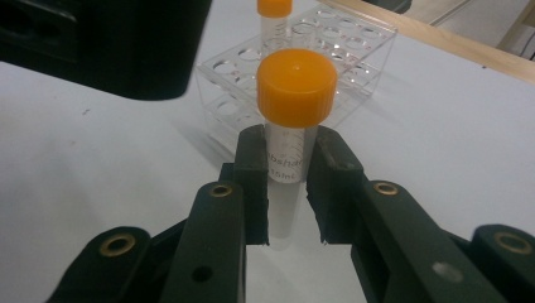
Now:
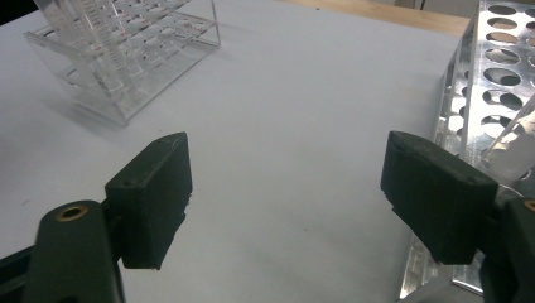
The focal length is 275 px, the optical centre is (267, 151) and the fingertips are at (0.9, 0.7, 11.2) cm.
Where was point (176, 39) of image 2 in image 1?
[339, 87]
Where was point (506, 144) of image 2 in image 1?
out of view
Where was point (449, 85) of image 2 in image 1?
out of view
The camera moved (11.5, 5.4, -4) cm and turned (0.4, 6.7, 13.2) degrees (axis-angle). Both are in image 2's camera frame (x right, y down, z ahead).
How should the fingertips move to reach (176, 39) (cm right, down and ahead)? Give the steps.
Same point in image 1: (339, 87)
Lens distortion: small
Corrected for the turn = (339, 87) rotated by (-0.4, -6.7, -13.2) degrees = (290, 79)
Shift in x = 290 - 176 = 114 px
Pixels from centre = 290 - 267 = 23 px
Depth = (focal length * move right - pixels from centre * move ahead) / shift = (275 * 11.5 - 23 * (-4)) / 114 = (3162.5 - (-92)) / 114 = 3254.5 / 114 = 28.5 cm
Right of the camera = (x - centre x) * depth / focal length = (176 - 267) * 28.5 / 275 = -9.4 cm
Down from the camera = (y - centre y) * depth / focal length = (39 - 151) * 28.5 / 275 = -11.6 cm
Offset = (right, down, depth) - fingertips = (-9.4, -11.6, 28.5) - (0.9, 0.7, 11.2) = (-10.3, -12.3, 17.3) cm
If I closed now, would that point be between the fingertips? no
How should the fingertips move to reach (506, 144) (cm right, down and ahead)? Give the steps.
Same point in image 1: out of view, so can't triangulate
Estimated depth: about 11.2 cm
Right of the camera: about 9.9 cm
Down from the camera: about -0.3 cm
Offset = (right, down, depth) - fingertips = (9.9, -0.3, 11.2) - (0.9, 0.7, 11.2) = (9.0, -1.0, 0.0) cm
If I closed now, would that point be between the fingertips? no
